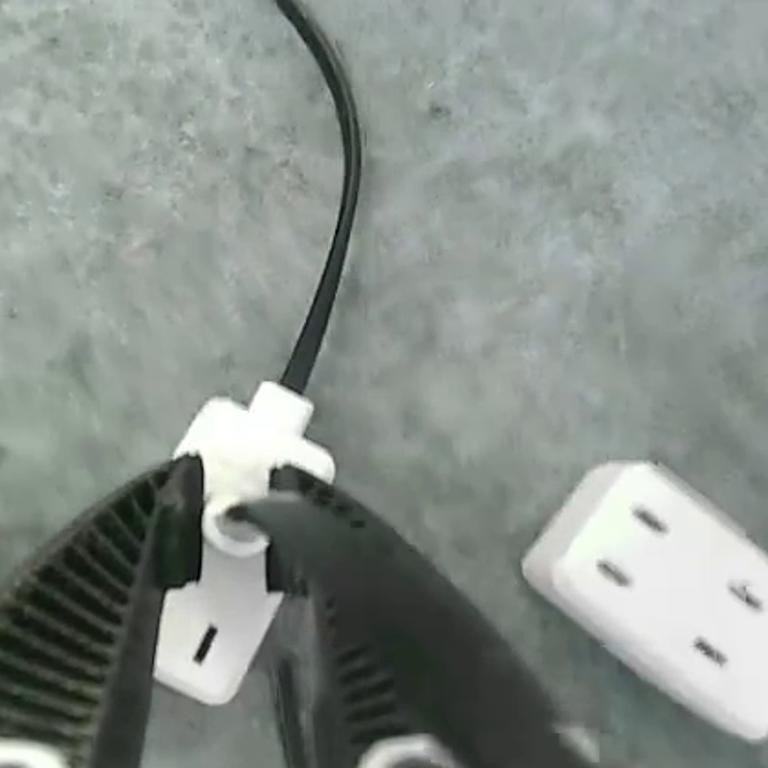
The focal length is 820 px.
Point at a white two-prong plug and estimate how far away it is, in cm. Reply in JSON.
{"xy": [242, 455], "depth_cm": 13.9}
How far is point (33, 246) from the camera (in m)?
0.174
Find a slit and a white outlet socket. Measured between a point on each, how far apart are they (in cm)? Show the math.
Slit: pixel (200, 647), depth ≈ 13.6 cm
White outlet socket: pixel (690, 600), depth ≈ 14.8 cm
Difference across the image ≈ 8.6 cm
Depth difference = 14.8 − 13.6 = 1.2 cm
Distance = √(difference across the image² + depth difference²) = √(8.6² + 1.2²) = 8.7 cm
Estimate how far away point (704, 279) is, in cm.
18.2
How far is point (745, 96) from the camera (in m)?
0.192
